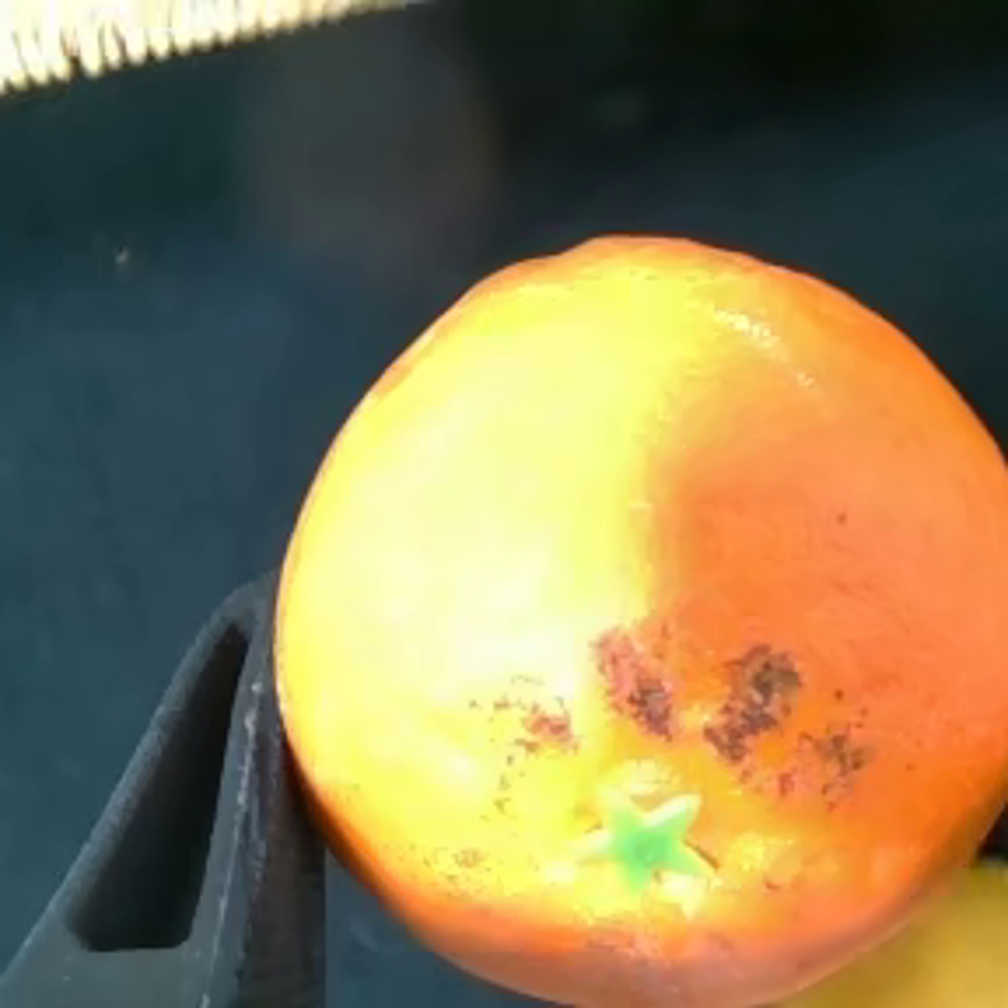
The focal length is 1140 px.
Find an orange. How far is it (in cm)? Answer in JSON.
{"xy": [663, 617], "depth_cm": 7.8}
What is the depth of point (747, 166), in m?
0.151
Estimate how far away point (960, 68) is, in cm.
14.8
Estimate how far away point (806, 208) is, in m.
0.154
